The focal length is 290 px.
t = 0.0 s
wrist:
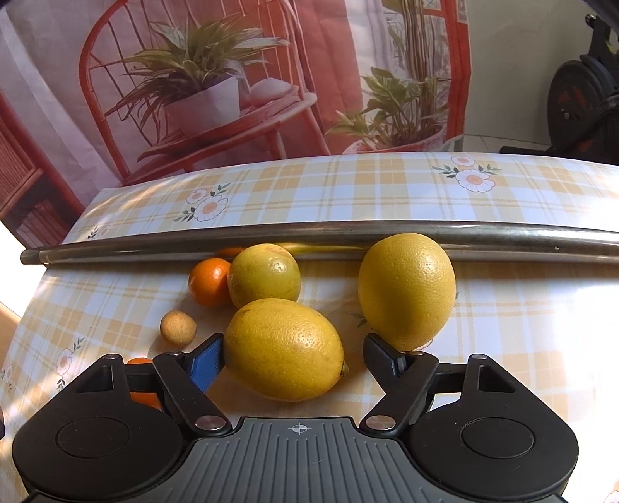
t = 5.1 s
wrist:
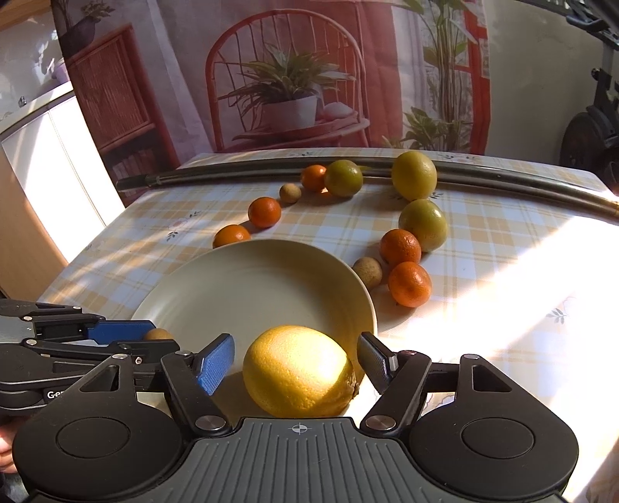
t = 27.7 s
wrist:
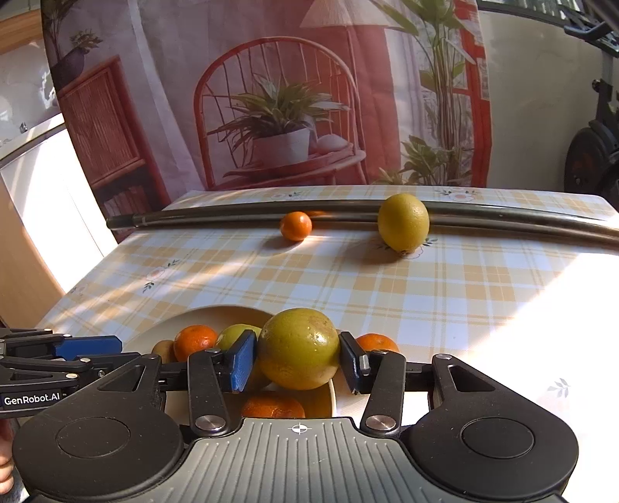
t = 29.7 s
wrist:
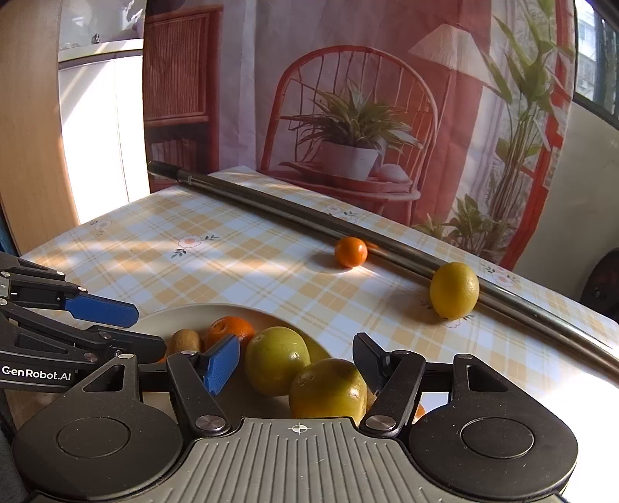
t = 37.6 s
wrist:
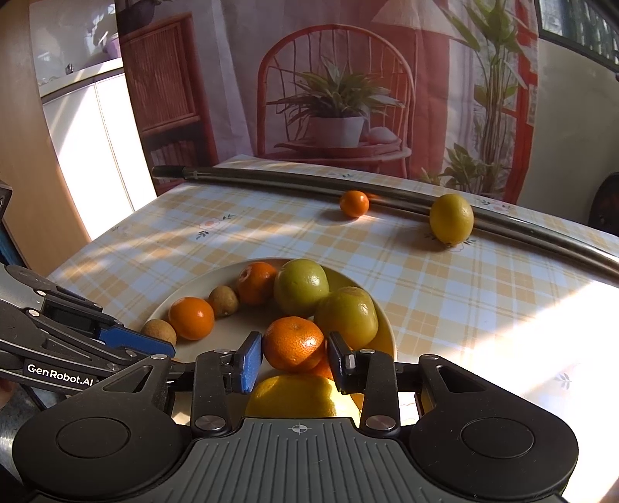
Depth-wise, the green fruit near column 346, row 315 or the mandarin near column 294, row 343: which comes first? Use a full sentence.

The green fruit near column 346, row 315 and the mandarin near column 294, row 343 differ in depth, and the closer of them is the mandarin.

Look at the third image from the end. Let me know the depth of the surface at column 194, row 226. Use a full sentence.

The estimated depth of the surface at column 194, row 226 from the camera is 0.461 m.

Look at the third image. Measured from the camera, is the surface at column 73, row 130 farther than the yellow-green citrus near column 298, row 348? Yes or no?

Yes.

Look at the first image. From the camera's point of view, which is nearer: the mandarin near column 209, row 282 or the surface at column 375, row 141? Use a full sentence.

Of the mandarin near column 209, row 282 and the surface at column 375, row 141, the shallower in depth is the mandarin near column 209, row 282.

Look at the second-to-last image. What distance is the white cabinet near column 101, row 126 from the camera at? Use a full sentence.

Measured from the camera, the white cabinet near column 101, row 126 is 0.875 m away.

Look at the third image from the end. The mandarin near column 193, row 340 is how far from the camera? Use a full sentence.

Seen from the camera, the mandarin near column 193, row 340 lies at a depth of 0.205 m.

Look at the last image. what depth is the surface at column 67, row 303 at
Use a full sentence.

The photo places the surface at column 67, row 303 at a depth of 0.149 m.

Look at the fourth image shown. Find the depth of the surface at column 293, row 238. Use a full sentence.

The surface at column 293, row 238 is at a depth of 0.381 m.

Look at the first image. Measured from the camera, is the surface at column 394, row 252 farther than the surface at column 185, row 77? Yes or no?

No.

